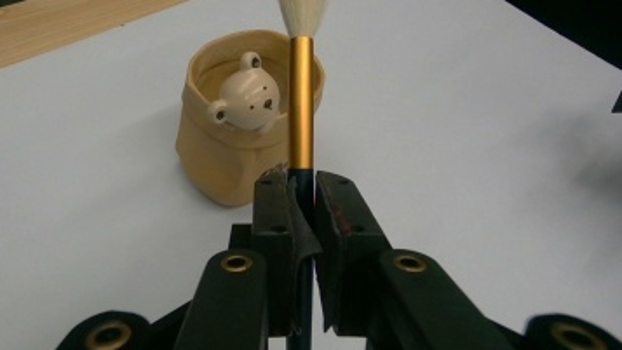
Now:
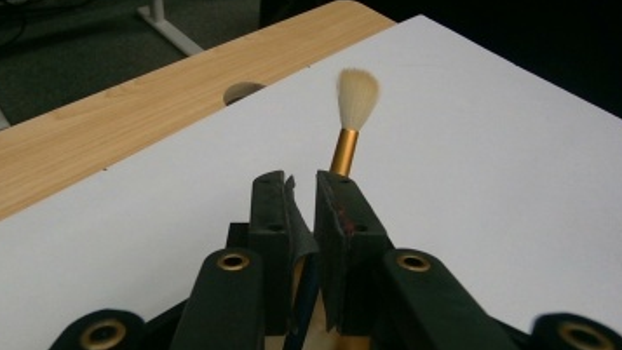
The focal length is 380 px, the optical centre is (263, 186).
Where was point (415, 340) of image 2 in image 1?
on the gripper
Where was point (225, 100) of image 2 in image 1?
out of view
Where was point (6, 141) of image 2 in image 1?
[40, 6]
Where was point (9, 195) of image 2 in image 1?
[46, 44]
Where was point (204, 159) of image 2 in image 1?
[199, 24]
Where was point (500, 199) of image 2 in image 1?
[426, 69]
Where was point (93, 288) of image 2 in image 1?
[118, 97]
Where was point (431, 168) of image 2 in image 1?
[376, 45]
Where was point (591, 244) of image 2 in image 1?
[486, 102]
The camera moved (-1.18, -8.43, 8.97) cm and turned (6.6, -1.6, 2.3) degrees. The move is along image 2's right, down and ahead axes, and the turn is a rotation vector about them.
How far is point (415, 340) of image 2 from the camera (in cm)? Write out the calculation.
Same point in image 1: it moves with the camera, so can't triangulate
Depth ≈ 5.7 cm
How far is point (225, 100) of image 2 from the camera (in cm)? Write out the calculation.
Same point in image 1: out of view, so can't triangulate
Depth ≈ 34.0 cm
